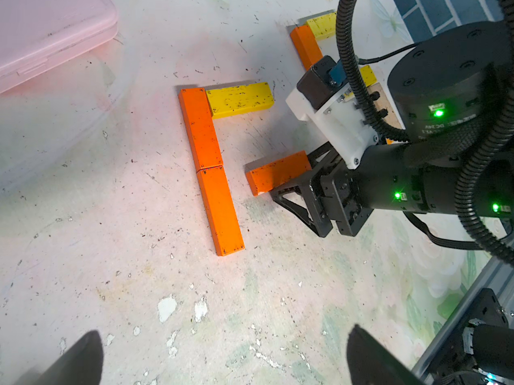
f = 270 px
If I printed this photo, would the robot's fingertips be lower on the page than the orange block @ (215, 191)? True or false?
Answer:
True.
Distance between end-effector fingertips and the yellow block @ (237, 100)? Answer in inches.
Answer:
Right now, the yellow block @ (237, 100) is 10.7 in from the gripper tips.
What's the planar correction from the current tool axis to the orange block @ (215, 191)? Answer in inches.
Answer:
The in-plane displacement from the gripper axis to the orange block @ (215, 191) amounts to 0.4 in to the left and 2.2 in down.
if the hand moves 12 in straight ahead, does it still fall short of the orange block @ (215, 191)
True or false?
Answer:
False
